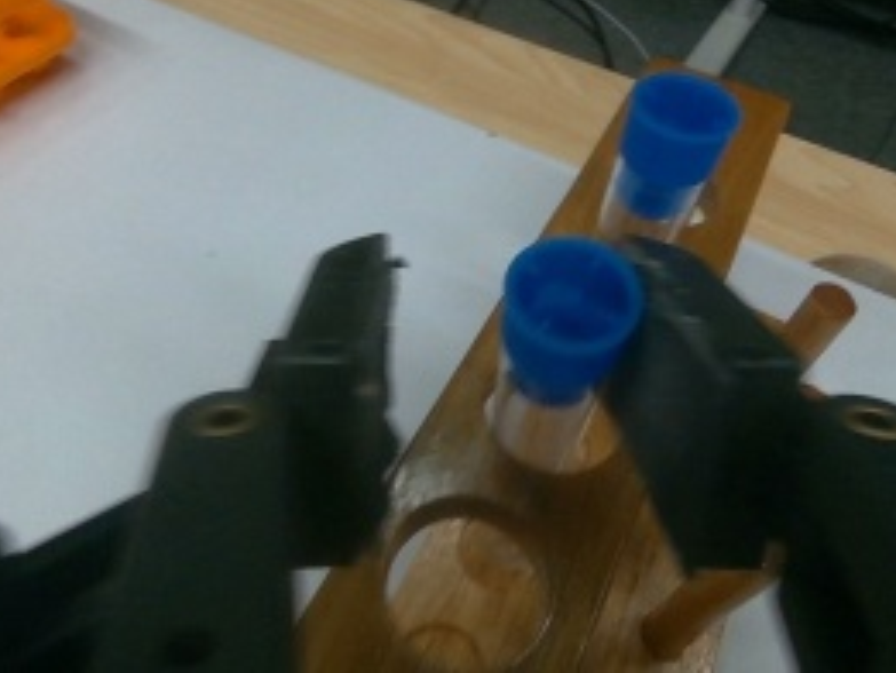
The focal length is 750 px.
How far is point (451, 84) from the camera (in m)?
0.351
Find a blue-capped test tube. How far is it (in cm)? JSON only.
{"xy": [684, 115], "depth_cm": 11.4}
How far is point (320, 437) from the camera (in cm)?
7.5
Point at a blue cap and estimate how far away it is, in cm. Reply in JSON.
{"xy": [571, 286], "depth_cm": 8.0}
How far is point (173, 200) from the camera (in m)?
0.264
